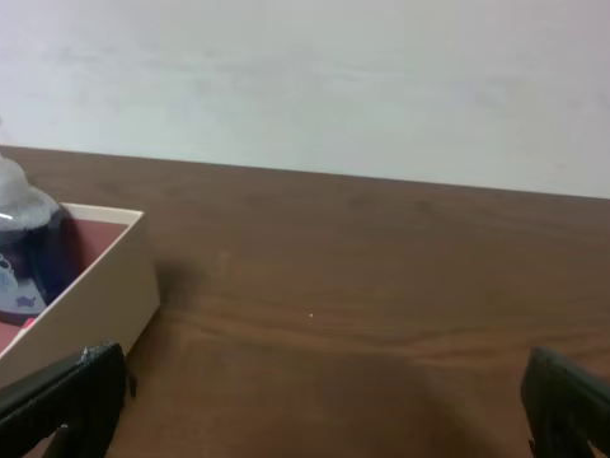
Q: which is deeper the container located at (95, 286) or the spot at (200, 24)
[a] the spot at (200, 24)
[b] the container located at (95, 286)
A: [a]
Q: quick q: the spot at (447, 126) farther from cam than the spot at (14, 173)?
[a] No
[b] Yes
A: [b]
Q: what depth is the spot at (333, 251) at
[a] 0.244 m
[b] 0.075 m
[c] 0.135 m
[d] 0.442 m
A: [d]
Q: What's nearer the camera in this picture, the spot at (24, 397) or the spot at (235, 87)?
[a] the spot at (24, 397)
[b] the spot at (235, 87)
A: [a]
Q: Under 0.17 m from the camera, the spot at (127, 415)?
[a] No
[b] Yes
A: [a]
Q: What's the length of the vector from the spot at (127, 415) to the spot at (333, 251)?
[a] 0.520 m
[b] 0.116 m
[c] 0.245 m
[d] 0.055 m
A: [c]
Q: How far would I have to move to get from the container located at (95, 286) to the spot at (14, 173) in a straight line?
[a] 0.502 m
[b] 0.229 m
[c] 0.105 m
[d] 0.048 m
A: [c]
